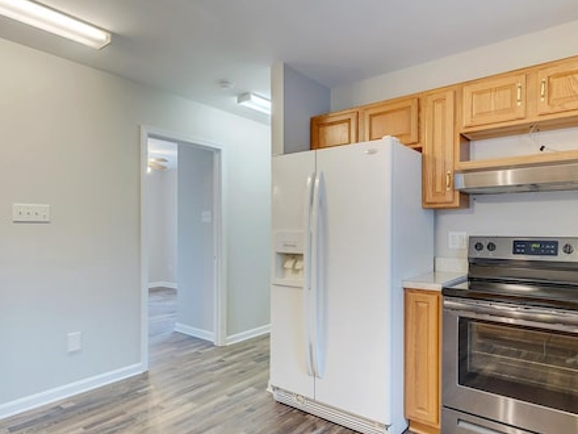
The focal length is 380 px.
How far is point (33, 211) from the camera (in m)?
2.625
